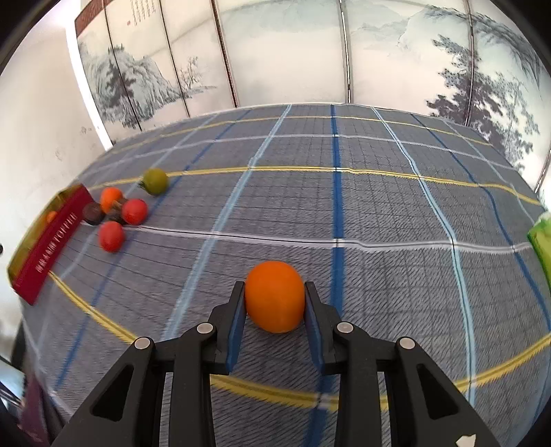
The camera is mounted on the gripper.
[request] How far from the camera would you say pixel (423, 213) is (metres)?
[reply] Approximately 0.164 m
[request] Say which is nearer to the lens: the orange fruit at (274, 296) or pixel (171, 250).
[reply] The orange fruit at (274, 296)
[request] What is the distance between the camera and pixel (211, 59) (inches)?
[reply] Approximately 27.5 in
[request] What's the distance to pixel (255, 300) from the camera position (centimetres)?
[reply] Approximately 10.0 cm
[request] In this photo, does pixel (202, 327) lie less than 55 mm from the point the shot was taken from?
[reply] No
